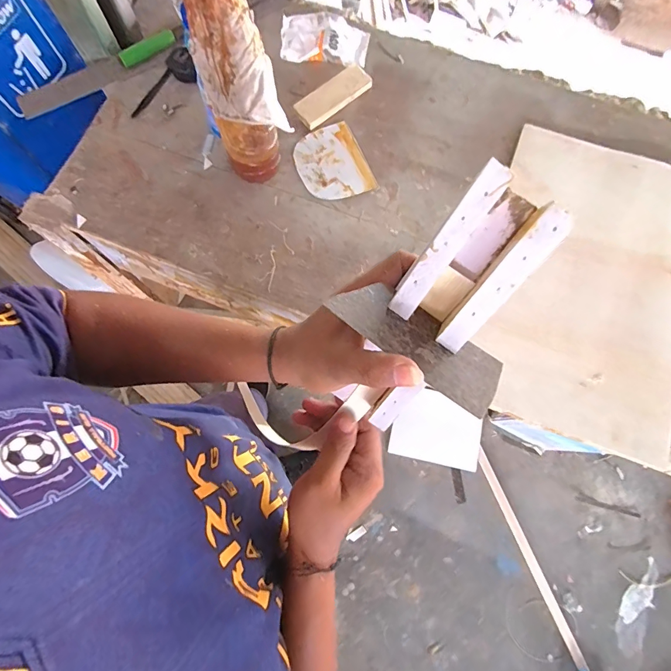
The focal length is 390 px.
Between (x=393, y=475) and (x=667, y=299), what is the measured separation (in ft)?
3.13

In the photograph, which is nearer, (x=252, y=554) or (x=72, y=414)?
(x=72, y=414)

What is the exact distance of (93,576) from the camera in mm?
174

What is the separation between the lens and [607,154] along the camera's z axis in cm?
72.3

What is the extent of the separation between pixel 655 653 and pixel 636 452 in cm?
118.8

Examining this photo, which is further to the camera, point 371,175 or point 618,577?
point 618,577

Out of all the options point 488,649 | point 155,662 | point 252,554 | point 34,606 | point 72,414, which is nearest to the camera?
point 34,606

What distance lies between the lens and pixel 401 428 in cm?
138.5

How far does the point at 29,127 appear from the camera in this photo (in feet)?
3.39

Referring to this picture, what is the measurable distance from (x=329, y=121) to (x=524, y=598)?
1.47m

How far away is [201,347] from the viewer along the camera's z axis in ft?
1.02

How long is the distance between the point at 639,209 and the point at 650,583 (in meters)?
1.30

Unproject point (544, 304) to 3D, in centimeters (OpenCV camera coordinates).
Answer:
(32.8, -4.9, 61.4)

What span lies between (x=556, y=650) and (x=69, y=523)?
157.1 centimetres

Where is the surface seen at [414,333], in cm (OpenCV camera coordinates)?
(5.0, -0.1, 24.9)

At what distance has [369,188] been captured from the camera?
696mm

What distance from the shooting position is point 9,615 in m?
0.14

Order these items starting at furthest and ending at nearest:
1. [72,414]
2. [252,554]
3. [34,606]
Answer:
[252,554], [72,414], [34,606]

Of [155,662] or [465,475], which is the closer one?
[155,662]

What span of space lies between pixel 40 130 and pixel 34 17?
248mm

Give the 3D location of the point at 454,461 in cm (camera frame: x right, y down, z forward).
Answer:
(41.0, 43.2, 134.7)

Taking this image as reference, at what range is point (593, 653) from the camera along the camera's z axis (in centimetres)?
119.5

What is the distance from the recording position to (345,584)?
125.2 cm
